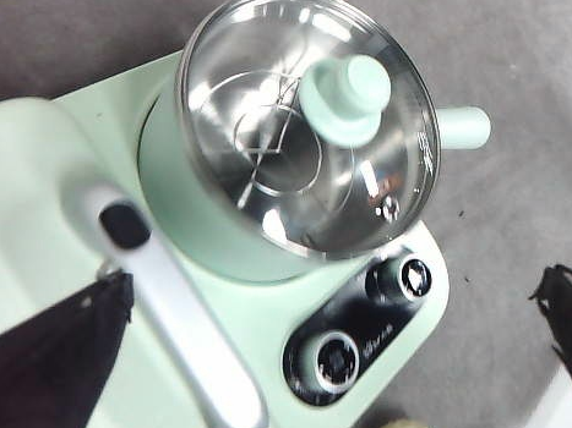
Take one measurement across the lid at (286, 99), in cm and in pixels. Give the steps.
Actual size ≈ 15.4 cm
Opposite edges: (206, 19), (411, 223)
Apparent size = √((411 − 206)² + (223 − 19)²) = 289 px
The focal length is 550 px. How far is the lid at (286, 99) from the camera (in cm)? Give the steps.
Depth = focal length × actual size / apparent size = 550 × 15.4 / 289 = 29.3 cm
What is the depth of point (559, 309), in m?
0.113
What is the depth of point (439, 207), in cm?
52.2
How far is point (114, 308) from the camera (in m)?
0.115
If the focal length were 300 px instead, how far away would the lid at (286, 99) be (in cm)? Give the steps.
Depth = focal length × actual size / apparent size = 300 × 15.4 / 289 = 16.0 cm
